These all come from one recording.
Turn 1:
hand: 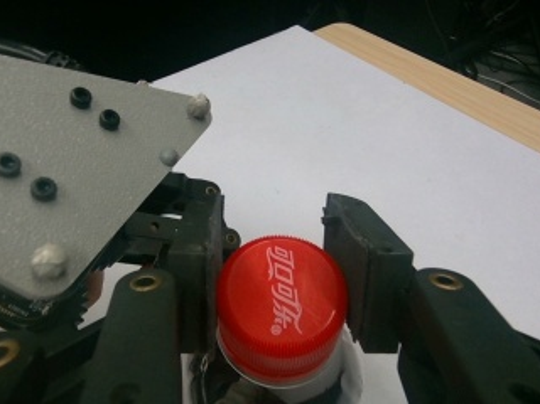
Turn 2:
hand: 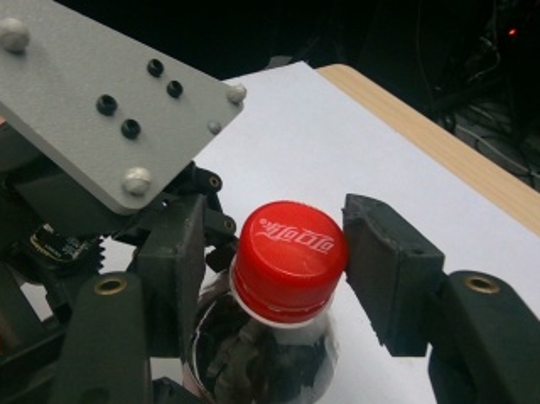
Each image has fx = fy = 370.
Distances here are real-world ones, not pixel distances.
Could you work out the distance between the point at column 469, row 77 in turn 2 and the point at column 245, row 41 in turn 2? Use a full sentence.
The point at column 469, row 77 in turn 2 and the point at column 245, row 41 in turn 2 sit about 111.6 cm from each other.
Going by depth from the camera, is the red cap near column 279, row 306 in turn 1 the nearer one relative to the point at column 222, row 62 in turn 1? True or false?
true
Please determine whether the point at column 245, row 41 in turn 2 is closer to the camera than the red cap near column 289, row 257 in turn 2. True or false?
false
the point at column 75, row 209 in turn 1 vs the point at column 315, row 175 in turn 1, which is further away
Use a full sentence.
Seen from the camera, of the point at column 75, row 209 in turn 1 and the point at column 315, row 175 in turn 1 the further one is the point at column 315, row 175 in turn 1.
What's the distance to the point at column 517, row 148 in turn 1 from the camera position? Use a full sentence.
The point at column 517, row 148 in turn 1 sits 37.4 cm from the camera.
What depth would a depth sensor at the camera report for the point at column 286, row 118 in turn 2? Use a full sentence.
The z-distance from the camera to the point at column 286, row 118 in turn 2 is 47.6 cm.
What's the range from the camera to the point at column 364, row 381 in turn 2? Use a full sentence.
Relative to the camera, the point at column 364, row 381 in turn 2 sits at a depth of 26.8 cm.
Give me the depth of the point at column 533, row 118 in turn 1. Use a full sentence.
The distance between the lens and the point at column 533, row 118 in turn 1 is 43.8 cm.
